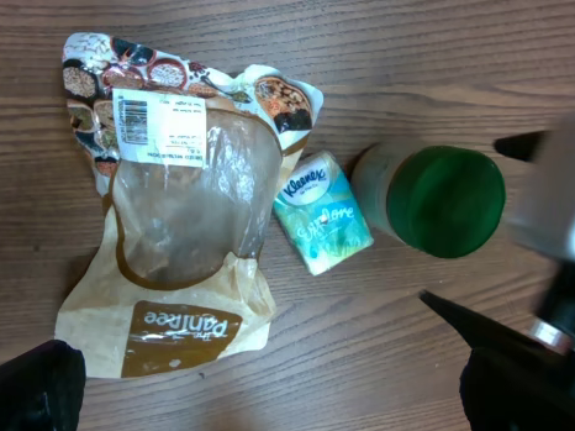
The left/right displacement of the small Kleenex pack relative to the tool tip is 3.1 centimeters to the right.
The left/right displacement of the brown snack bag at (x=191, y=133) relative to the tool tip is 4.3 centimeters to the left.
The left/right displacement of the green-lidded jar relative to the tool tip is 9.1 centimeters to the right.
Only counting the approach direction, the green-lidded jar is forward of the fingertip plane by 14.3 centimeters.
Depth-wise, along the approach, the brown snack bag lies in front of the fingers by 15.1 centimeters.
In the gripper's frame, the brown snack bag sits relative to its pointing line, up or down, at 1.9 centimeters up.
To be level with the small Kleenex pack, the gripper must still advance 18.0 centimeters.
